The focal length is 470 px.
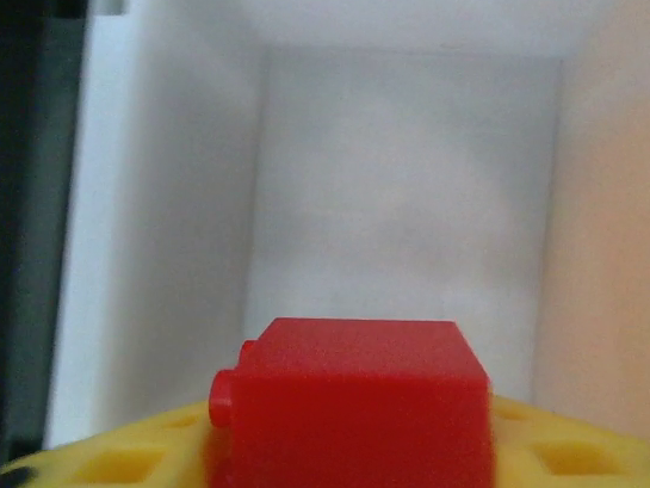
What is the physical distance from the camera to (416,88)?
152mm

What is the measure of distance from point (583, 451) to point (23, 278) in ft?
0.33

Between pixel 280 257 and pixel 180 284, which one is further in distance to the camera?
pixel 280 257

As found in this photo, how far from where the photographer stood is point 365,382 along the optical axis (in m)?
0.07

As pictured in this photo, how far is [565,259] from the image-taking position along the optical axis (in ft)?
0.45

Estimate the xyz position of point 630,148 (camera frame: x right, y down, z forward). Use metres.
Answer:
(0.069, -0.022, 0.102)

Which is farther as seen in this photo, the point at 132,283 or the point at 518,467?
the point at 132,283

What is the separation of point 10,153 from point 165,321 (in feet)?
0.40

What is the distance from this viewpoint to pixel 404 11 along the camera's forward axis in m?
0.12

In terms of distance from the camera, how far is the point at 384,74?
0.503 ft

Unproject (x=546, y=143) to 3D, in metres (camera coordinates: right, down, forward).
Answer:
(0.071, -0.032, 0.146)

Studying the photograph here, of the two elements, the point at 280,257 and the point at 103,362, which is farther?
the point at 280,257

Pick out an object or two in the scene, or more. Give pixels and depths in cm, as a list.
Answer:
- held red brick (351,425): 6.6 cm
- white bin (400,191): 15.3 cm

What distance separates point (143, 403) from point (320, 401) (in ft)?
0.16

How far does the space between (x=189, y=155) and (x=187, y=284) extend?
1.19 inches

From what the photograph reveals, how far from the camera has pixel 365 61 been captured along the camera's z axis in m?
0.15

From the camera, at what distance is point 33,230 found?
0.292ft

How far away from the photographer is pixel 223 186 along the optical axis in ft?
0.42
